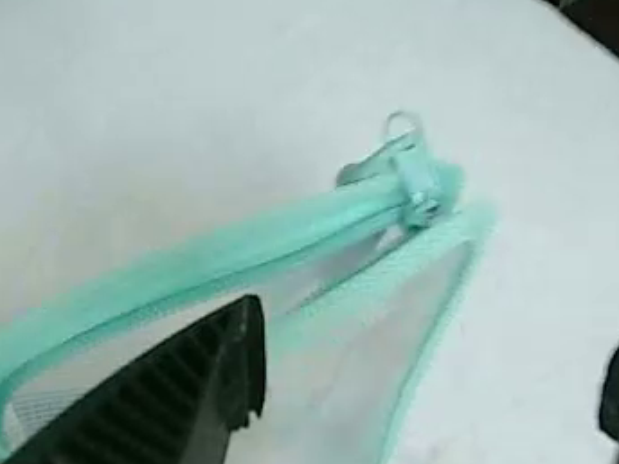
The surface at x=425, y=418 closer than the surface at x=580, y=58?
Answer: yep
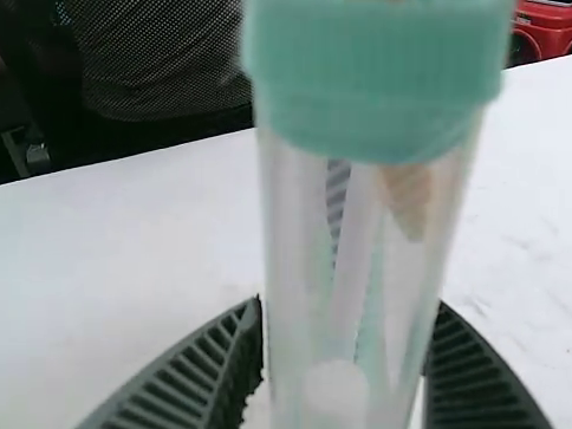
The surface at x=552, y=365 closer than the surface at x=19, y=244?
Answer: yep
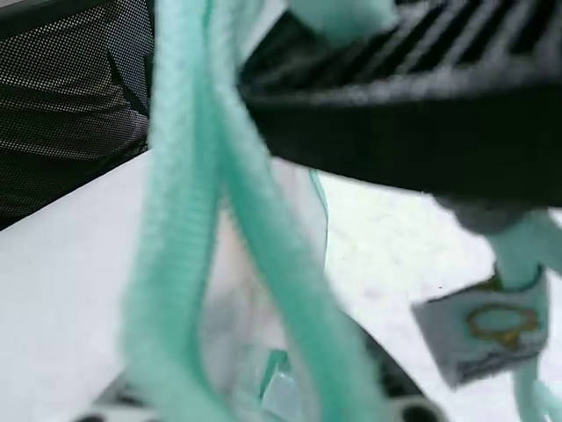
The surface at x=395, y=306 closer than the surface at x=137, y=400?
Answer: nope
